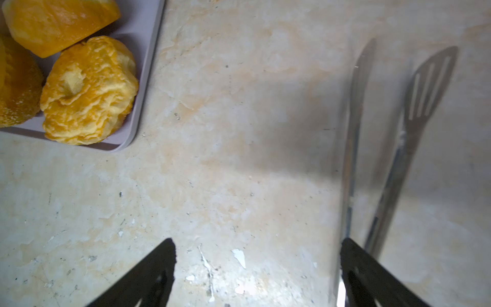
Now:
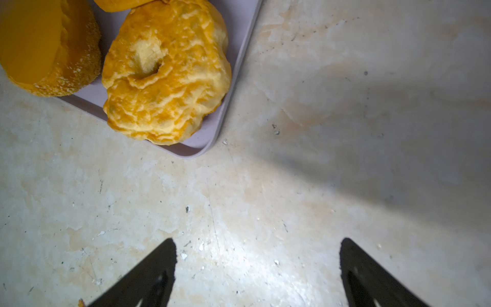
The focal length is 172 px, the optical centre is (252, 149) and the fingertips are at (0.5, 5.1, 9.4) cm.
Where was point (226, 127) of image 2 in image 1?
[143, 124]
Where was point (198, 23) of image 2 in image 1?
[105, 53]
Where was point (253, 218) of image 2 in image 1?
[168, 184]
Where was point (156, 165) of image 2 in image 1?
[95, 167]
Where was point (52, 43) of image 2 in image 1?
out of view
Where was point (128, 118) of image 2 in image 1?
[61, 128]
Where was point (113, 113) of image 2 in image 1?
[49, 126]
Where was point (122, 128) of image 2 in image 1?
[57, 136]
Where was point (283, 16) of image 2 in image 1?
[173, 41]
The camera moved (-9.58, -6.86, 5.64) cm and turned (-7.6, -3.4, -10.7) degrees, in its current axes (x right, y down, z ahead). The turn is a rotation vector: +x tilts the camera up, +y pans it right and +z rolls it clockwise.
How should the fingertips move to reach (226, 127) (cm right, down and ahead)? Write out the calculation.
Match in image 1: (143, 124)
Lens distortion: small
Corrected for the turn = (143, 124) rotated by (7.6, 3.4, 10.7) degrees = (162, 82)
Disparity in x = 162 - 226 = -64 px
Pixels from centre = 162 - 252 = -90 px
Depth = (focal length * move right - pixels from centre * move ahead) / disparity = (172 * (-9.58) - (-90) * 5.64) / (-64) = (-1647.76 - (-507.6)) / (-64) = -1140.16 / (-64) = 17.8 cm
Right of the camera ~ -2.7 cm
Down from the camera ~ -2.1 cm
From the fingertips = (right, down, depth) - fingertips = (-2.7, -2.1, 17.8) - (0.5, 5.1, 9.4) = (-3.2, -7.2, 8.4) cm
Is that point where the fingertips would close? no
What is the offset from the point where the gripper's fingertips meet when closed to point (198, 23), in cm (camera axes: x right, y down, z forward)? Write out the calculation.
Match in image 1: (105, 53)
Lens distortion: small
Corrected for the turn = (105, 53) rotated by (7.6, 3.4, 10.7) degrees = (132, -1)
Disparity in x = 132 - 198 = -66 px
Pixels from centre = 132 - 252 = -120 px
Depth = (focal length * move right - pixels from centre * move ahead) / disparity = (172 * (-9.58) - (-120) * 5.64) / (-66) = (-1647.76 - (-676.8)) / (-66) = -970.96 / (-66) = 14.7 cm
Right of the camera ~ -4.7 cm
Down from the camera ~ -10.1 cm
From the fingertips = (right, down, depth) - fingertips = (-4.7, -10.1, 14.7) - (0.5, 5.1, 9.4) = (-5.2, -15.2, 5.3) cm
Is that point where the fingertips would close? no
